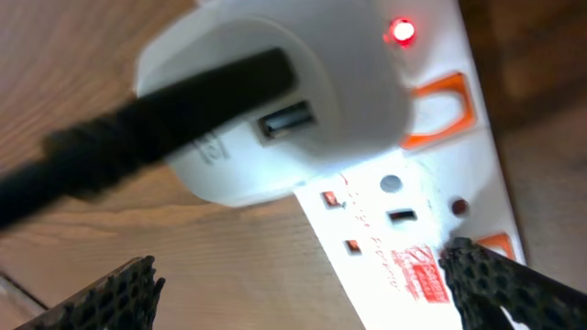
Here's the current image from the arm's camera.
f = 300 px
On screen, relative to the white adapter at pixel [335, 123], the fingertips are lower.
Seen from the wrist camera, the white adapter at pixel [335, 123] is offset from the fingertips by 0.9 cm to the right.
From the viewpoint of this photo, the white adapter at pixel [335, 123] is 5.7 cm away.
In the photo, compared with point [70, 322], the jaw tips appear higher.
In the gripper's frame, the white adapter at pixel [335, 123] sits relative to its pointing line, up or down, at 5.4 cm up.
